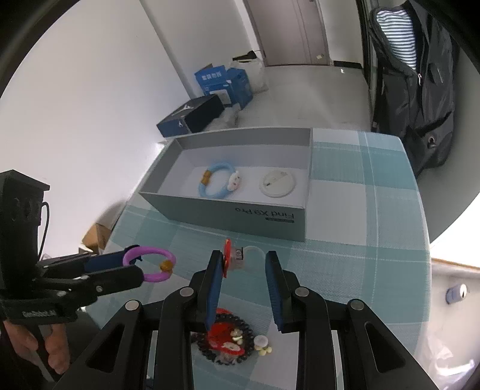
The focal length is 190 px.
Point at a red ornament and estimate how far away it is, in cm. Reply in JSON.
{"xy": [222, 339], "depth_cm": 13.2}
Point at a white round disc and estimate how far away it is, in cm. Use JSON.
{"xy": [277, 182], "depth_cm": 21.3}
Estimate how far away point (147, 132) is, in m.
0.907
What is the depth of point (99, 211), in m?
0.744
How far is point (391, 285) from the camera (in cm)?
11.7
